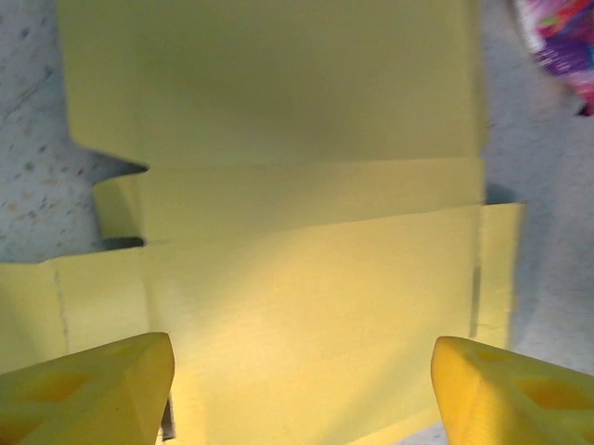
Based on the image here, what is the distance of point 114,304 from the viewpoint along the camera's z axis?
143 millimetres

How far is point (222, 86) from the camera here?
162mm

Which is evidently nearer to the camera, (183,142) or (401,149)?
(183,142)

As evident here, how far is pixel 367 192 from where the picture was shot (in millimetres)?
192

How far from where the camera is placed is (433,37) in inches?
8.46

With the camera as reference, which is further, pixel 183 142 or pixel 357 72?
pixel 357 72

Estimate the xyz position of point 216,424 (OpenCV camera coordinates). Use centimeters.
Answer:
(-3.8, 9.5, 16.8)

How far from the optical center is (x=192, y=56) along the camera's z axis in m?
0.158

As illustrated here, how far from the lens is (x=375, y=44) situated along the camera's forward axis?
0.198 meters

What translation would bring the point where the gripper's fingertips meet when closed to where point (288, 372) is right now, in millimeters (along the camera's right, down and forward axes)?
(-6, 41, 88)

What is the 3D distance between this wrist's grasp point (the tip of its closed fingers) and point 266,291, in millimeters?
78

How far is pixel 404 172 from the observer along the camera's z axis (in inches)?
7.99

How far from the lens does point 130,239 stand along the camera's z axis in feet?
0.533

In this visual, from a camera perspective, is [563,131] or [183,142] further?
[563,131]

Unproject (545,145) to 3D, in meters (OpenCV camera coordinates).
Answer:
(0.196, -0.061, 0.282)

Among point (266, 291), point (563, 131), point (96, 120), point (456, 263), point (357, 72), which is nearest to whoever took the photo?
point (96, 120)

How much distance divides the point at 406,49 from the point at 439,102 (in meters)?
0.036

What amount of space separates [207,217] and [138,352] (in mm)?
83

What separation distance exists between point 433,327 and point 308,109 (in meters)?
0.151

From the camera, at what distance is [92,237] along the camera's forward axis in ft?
0.526

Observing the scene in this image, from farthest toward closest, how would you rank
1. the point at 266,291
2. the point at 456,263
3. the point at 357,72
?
the point at 456,263, the point at 357,72, the point at 266,291

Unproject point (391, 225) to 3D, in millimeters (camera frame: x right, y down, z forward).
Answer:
(52, 2, 198)

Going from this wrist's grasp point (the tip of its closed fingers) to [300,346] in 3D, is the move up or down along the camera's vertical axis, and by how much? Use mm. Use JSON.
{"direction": "down", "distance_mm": 28}

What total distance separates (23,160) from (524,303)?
0.339 m

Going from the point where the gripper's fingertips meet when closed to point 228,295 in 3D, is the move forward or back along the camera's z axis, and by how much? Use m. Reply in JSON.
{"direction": "forward", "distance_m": 0.068}

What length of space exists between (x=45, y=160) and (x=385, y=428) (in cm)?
23.2

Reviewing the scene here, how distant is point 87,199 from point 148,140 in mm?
41
